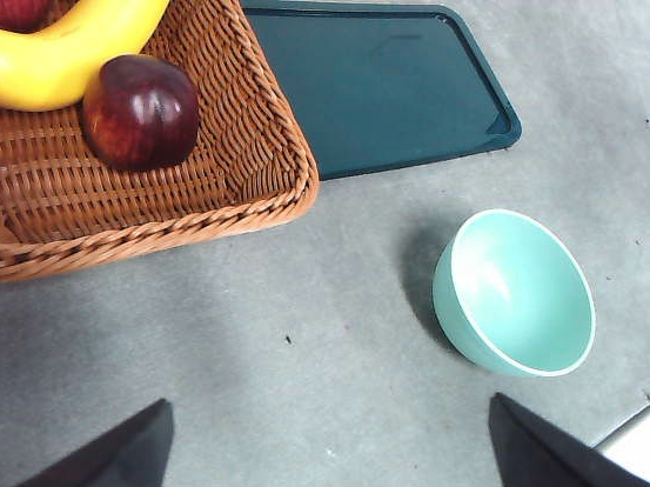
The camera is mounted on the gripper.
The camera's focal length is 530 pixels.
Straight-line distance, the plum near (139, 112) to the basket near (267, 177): 8.1 cm.
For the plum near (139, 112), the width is 6.1 cm.
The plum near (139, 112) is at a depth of 27.6 cm.
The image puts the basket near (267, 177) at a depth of 32.6 cm.
